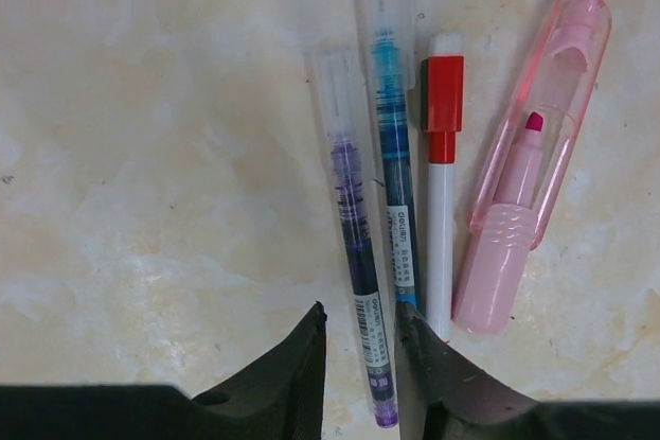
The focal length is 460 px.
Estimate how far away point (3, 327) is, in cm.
17.3
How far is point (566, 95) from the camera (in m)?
0.155
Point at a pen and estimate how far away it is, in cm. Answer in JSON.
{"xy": [335, 63], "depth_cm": 15.3}
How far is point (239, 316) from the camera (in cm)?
17.6
